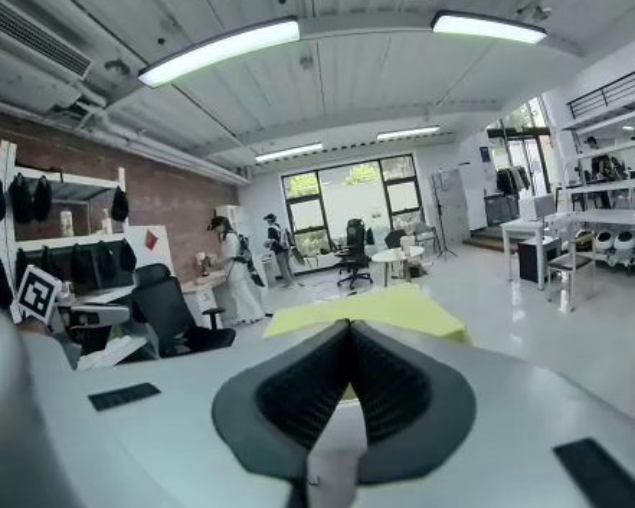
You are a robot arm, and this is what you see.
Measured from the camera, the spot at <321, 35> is 1.548 metres away.
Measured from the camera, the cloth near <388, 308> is 1.322 metres away.
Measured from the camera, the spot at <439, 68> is 2.538 metres away.
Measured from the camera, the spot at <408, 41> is 1.950 metres away.
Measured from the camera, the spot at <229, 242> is 4.078 metres away.
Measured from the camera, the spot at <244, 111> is 3.435 metres away.
